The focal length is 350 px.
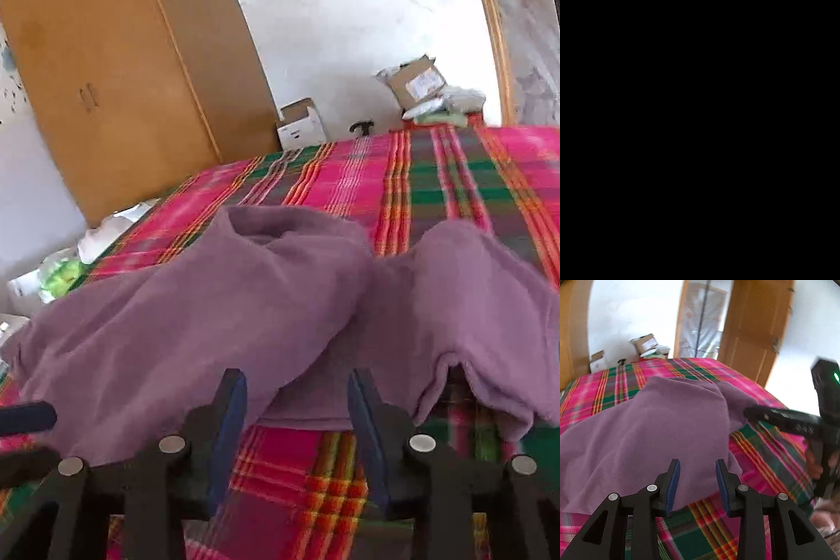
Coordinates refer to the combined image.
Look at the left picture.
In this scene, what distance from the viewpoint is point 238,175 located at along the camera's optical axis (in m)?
0.607

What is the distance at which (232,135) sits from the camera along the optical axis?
111.0 cm

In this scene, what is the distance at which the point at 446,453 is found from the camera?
67mm

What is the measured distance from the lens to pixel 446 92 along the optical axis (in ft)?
3.211

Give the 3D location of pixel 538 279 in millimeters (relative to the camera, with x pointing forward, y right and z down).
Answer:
(163, 151, -1)

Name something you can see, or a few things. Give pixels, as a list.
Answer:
- garment (246, 320)

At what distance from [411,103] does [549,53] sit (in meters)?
0.882

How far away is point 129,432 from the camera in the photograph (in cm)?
17.3

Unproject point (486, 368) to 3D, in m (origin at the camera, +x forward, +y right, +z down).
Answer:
(0.120, 0.084, 0.036)

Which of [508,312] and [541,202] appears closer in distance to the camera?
[508,312]

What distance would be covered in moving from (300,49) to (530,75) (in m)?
1.081

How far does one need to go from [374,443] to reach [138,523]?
0.059 m

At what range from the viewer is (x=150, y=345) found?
0.215 metres

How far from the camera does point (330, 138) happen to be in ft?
4.710

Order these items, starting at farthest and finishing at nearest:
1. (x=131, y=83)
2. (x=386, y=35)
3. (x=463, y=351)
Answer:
(x=386, y=35) > (x=131, y=83) > (x=463, y=351)

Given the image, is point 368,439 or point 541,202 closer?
point 368,439

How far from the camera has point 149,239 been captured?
1.633 feet

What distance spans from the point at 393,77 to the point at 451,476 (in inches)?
53.84
